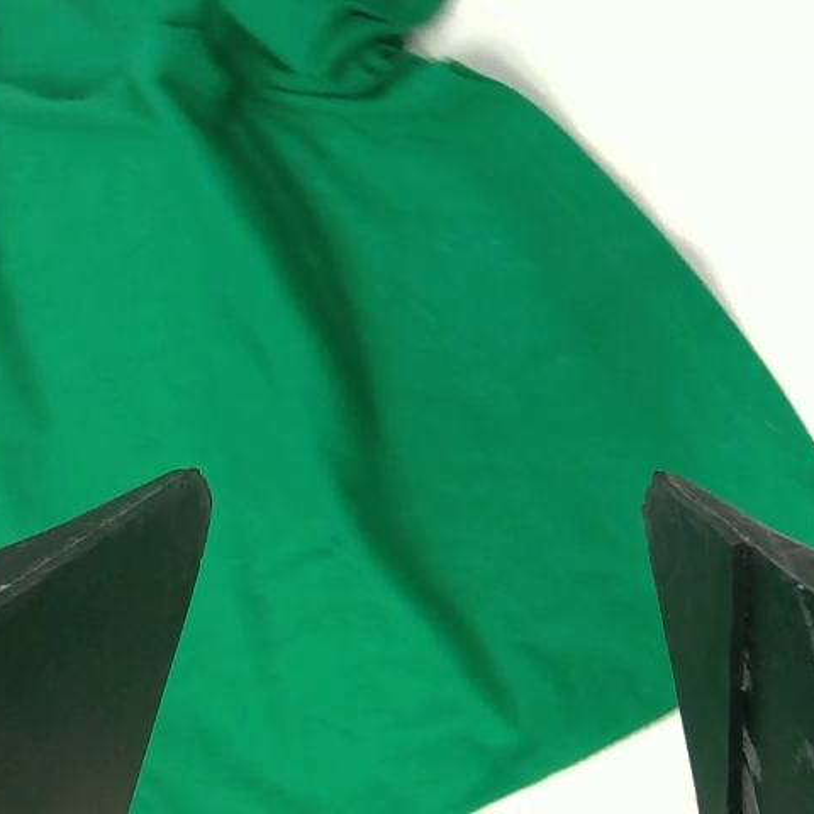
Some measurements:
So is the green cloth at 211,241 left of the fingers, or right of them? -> left
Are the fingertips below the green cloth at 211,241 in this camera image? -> yes
